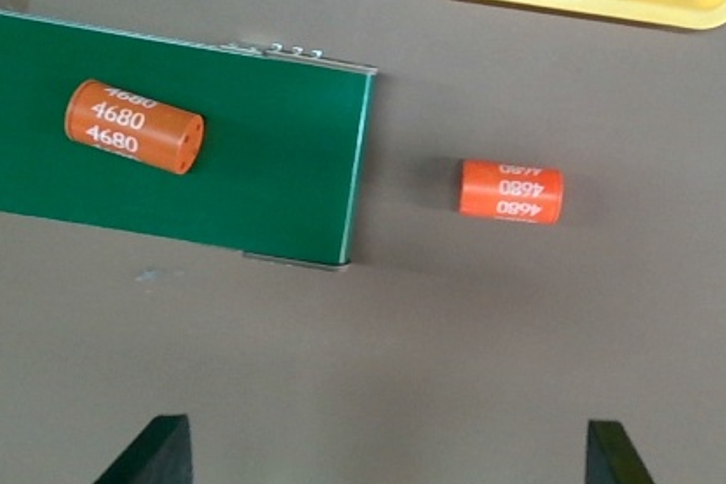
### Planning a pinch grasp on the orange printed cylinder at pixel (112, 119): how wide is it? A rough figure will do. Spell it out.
Two inches

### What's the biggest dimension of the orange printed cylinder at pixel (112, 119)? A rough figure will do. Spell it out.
Four inches

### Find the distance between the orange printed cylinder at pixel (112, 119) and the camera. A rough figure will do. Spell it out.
Nineteen inches

